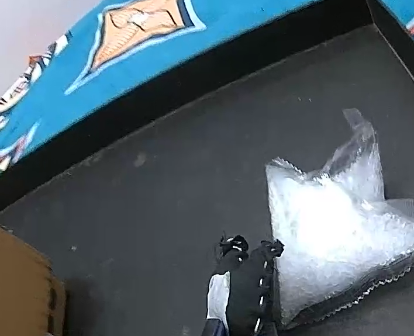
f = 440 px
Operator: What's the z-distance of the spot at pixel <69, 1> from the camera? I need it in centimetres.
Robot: About 144.0 cm.
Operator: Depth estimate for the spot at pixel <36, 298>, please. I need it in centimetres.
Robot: Somewhere near 21.5 cm.
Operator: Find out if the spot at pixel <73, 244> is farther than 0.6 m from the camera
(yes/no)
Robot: No.
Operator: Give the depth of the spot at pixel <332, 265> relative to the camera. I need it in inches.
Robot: Looks like 6.1 in.
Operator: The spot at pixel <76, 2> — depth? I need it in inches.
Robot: The spot at pixel <76, 2> sits about 57.3 in away.
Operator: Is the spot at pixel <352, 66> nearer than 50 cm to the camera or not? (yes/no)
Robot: Yes.
